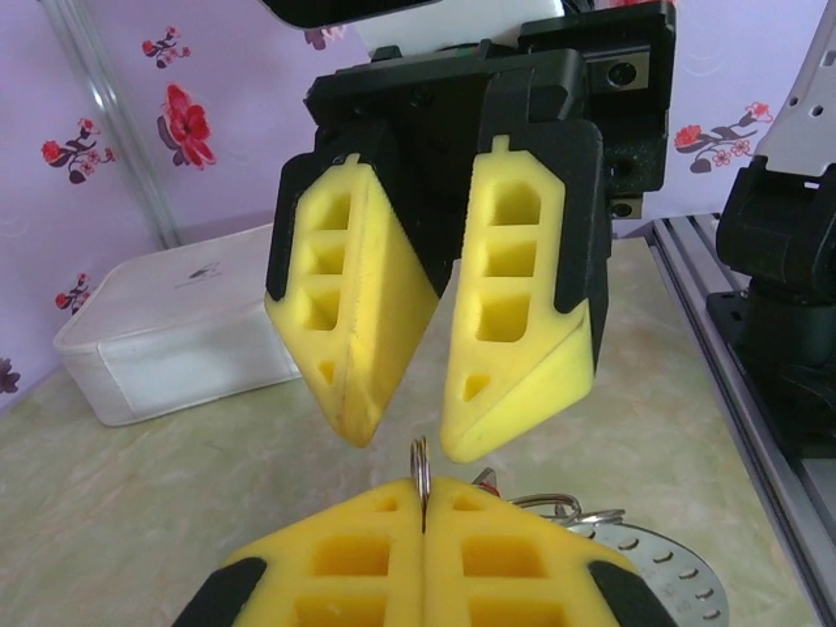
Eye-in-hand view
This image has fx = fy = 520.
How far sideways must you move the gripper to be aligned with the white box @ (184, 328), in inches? left by 8.6 inches
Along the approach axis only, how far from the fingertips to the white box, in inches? 12.7 inches
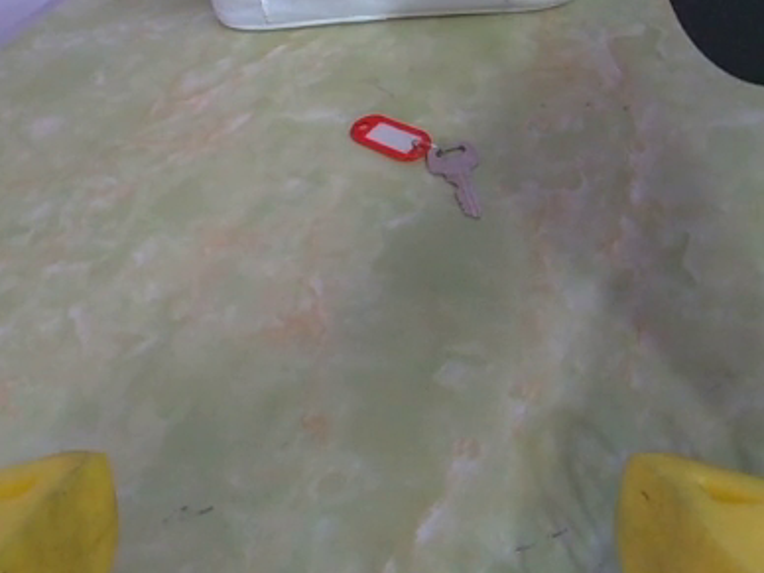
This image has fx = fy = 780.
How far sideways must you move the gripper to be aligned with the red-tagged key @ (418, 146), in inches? right by 1.0 inches
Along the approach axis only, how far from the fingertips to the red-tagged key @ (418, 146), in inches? 11.5 inches
